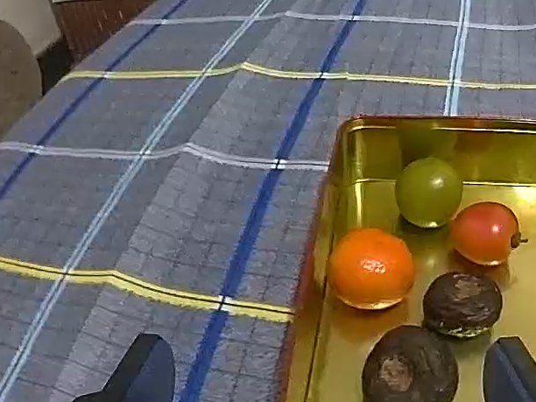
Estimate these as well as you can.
Prompt: Sliding a ruler held flat across the picture from its bottom edge upward, which of the green fruit located at (428, 186) or the dark wrinkled fruit located at (409, 372) does the ruler reach first?
Response: the dark wrinkled fruit

Prompt: Would the green fruit located at (428, 186) appear on the left or right if this photo were shown unmirrored?
Response: right

Prompt: Is the dark wrinkled fruit located at (409, 372) closer to the image's right edge than to its left edge?
Response: yes

